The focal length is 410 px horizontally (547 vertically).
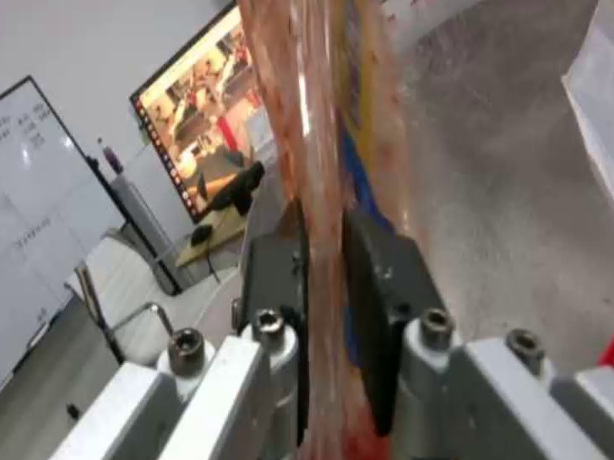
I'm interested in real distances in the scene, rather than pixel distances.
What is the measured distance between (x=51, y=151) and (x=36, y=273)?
0.667 metres

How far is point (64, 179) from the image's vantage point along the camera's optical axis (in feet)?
8.968

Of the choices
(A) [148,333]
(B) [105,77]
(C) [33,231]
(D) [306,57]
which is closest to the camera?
(D) [306,57]

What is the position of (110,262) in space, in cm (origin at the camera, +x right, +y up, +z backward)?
(-113.8, -13.8, -231.4)

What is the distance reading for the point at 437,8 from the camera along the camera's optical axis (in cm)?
30.8

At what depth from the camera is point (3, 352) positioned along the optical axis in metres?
2.155

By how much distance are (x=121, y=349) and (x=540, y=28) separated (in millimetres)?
2163

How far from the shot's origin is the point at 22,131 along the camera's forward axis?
2572 mm

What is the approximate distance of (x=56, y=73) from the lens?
294.8cm

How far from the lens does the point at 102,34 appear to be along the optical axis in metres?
3.373

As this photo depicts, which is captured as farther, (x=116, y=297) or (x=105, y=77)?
(x=105, y=77)

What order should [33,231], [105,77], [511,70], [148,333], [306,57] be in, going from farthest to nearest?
[105,77]
[33,231]
[148,333]
[511,70]
[306,57]

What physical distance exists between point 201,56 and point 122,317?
1.326 meters

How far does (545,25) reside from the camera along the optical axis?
0.876 ft

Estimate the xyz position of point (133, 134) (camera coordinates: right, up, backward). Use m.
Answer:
(-1.450, 0.599, -3.353)

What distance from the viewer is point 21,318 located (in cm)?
227.1

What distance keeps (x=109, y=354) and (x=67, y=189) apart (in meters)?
0.913

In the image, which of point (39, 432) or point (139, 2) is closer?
point (39, 432)

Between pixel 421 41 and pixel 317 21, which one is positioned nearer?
pixel 317 21

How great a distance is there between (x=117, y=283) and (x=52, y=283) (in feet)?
1.833

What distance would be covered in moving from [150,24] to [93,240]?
1.849m

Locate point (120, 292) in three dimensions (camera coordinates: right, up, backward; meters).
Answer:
(-1.040, -0.260, -2.234)

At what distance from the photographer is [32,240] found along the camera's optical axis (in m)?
2.457
